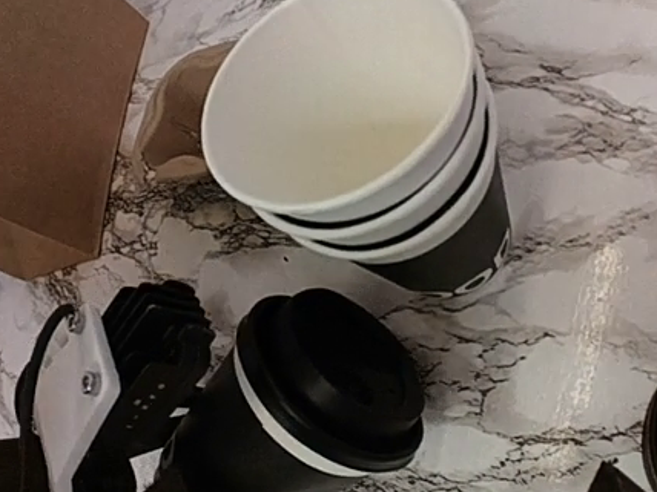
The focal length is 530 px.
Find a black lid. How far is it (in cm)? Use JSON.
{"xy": [326, 367], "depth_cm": 18.3}
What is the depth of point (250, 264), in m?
0.316
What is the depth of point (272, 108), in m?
0.168
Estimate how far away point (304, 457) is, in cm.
17.7
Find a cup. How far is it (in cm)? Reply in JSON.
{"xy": [323, 60], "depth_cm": 17.2}
